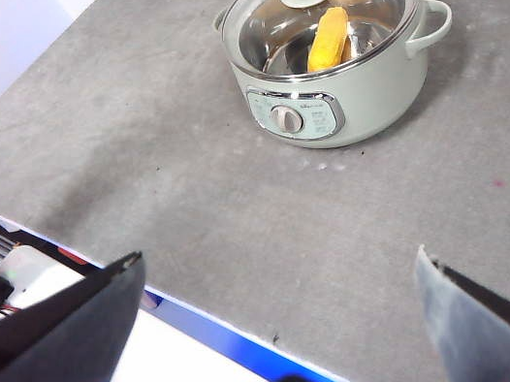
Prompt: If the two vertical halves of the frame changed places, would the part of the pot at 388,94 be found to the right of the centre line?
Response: no

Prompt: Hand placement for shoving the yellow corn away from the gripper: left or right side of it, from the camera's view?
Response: left

